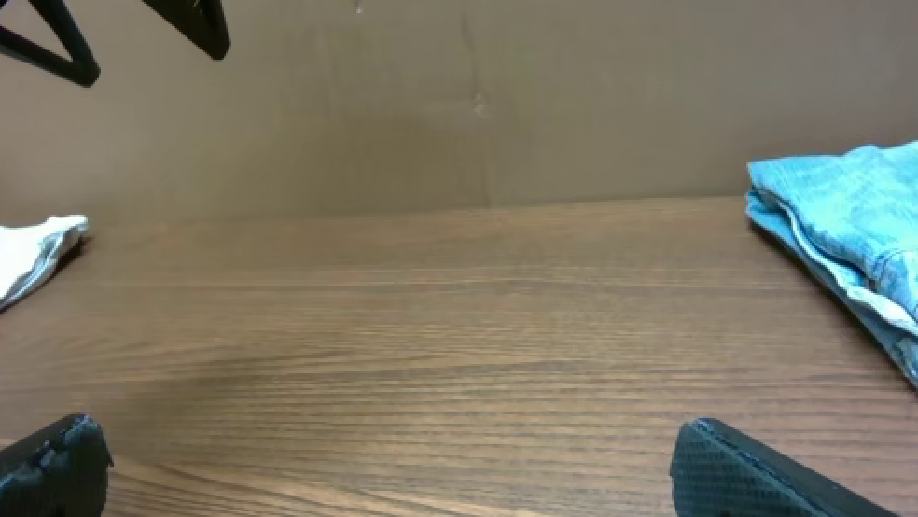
### If the gripper were to line up with the denim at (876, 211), would it shift left or right?
right

### Estimate depth: the denim.
37.5 cm

